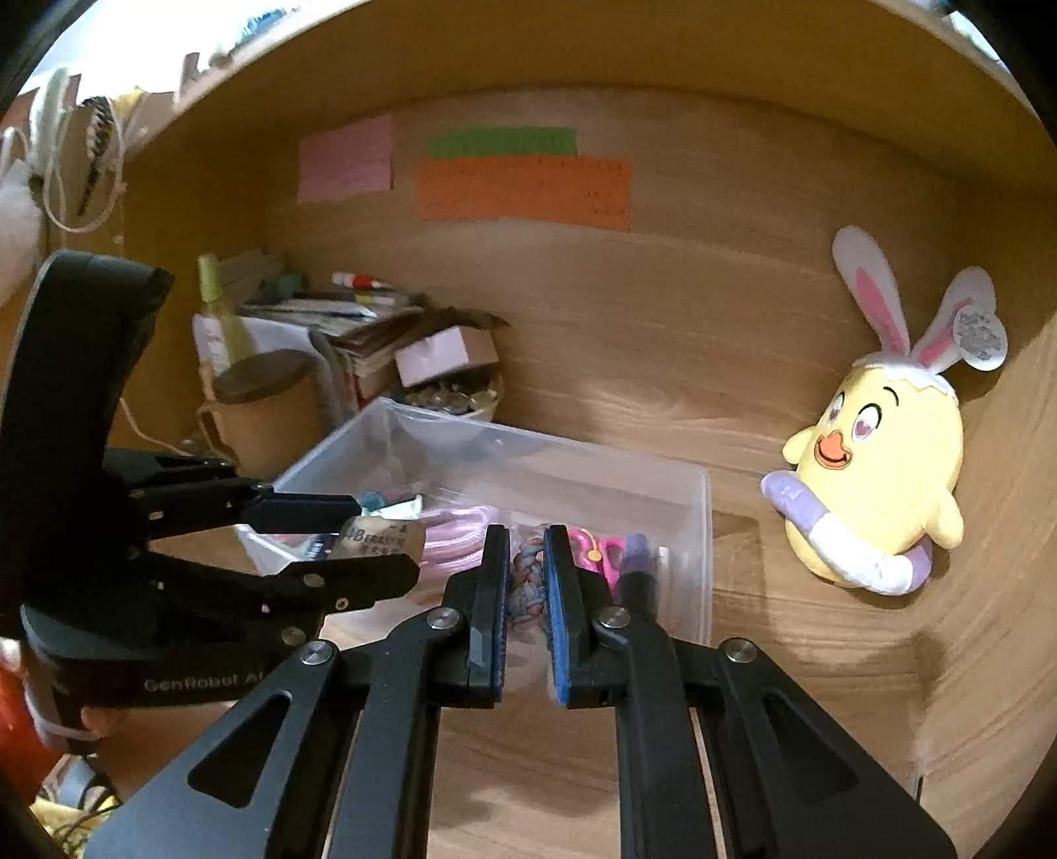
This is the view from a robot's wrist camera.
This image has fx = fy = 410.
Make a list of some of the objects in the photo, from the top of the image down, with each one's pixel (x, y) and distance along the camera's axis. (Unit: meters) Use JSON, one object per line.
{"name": "green sticky note", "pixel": [475, 141], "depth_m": 0.303}
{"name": "pink sticky note", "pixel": [355, 158], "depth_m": 0.343}
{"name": "orange sticky note", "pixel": [582, 190], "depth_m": 0.300}
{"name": "red and white marker", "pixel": [353, 281], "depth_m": 0.403}
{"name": "small pink box", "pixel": [454, 349], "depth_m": 0.341}
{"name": "brown mug", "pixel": [263, 415], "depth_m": 0.269}
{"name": "clear plastic bin", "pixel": [532, 478], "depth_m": 0.303}
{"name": "pink cable bundle", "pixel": [456, 537], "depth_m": 0.247}
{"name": "pink scissors", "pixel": [594, 554], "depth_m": 0.275}

